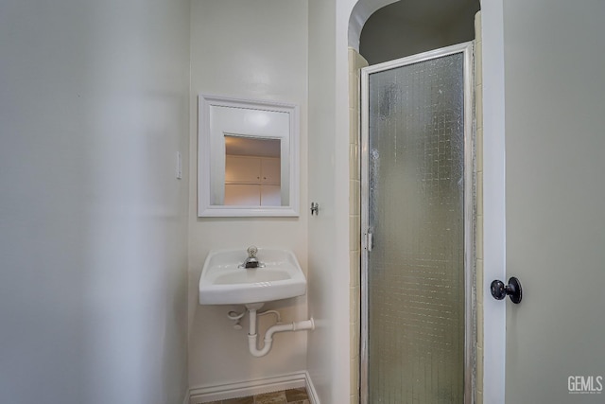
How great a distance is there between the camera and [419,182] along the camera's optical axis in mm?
1038

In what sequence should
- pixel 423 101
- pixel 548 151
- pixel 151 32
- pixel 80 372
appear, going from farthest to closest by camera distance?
pixel 423 101 > pixel 151 32 > pixel 548 151 > pixel 80 372

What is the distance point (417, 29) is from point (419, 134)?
1194 millimetres

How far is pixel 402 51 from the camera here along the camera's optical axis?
1659mm

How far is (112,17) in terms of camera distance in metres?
0.54

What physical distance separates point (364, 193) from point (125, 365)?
41.0 inches

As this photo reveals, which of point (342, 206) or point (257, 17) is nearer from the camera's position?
point (342, 206)

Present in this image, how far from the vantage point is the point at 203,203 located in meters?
1.38

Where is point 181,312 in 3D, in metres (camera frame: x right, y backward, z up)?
(-0.64, -1.20, -0.59)

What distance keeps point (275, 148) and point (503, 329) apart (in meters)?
1.37

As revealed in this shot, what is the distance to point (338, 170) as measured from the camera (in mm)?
1077

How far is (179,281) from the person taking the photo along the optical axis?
3.84 feet

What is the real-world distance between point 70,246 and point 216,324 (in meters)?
1.21

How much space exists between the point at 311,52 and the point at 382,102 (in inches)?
27.6

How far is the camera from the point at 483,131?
0.78 metres

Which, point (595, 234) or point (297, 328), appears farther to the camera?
point (297, 328)

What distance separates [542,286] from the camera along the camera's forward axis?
0.57 m

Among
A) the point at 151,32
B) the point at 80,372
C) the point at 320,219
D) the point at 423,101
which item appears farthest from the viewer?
the point at 320,219

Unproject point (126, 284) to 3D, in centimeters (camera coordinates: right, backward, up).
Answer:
(-46, -59, -22)

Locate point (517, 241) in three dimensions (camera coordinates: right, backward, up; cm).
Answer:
(62, -66, -12)

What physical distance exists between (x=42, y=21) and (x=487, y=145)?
3.65 feet

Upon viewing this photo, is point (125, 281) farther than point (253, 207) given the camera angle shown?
No

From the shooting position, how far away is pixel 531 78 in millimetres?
603
